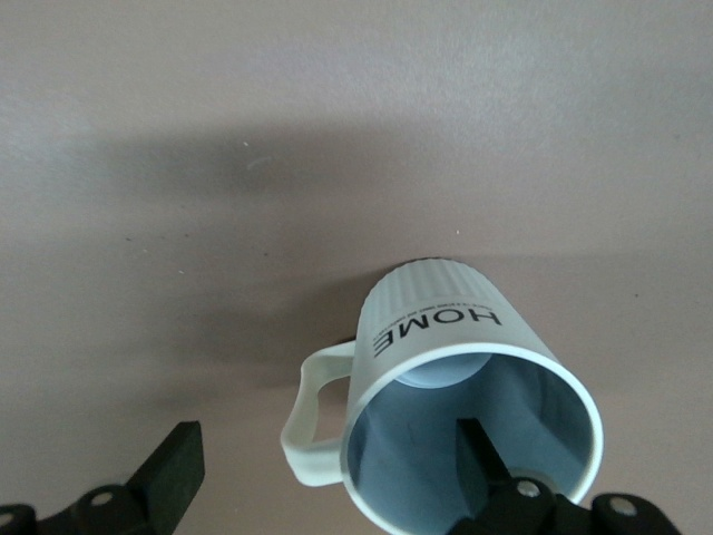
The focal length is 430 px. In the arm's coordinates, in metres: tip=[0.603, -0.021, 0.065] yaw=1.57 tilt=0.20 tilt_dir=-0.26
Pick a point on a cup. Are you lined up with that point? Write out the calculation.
Cup: at (443, 351)
Going straight down, the gripper lands at: (342, 352)
Gap right in the image ≈ 0.038 m
Gap up in the image ≈ 0.043 m
Image right, in the arm's axes = (cos(yaw), sin(yaw)) = (cos(1.57), sin(1.57)) = (0.001, 1.000)
Image up, in the arm's axes = (-sin(yaw), cos(yaw)) = (-1.000, 0.001)
Move = gap right × image right + gap up × image up = 0.038 × (0.001, 1.000) + 0.043 × (-1.000, 0.001) = (-0.043, 0.038) m
New position = tip + move = (0.603, -0.021) + (-0.043, 0.038) = (0.560, 0.017) m
Length of the move = √((-0.043)² + 0.038²) = 0.057 m
Lined up (within 0.02 m)? 0.057 ≥ 0.02, so no
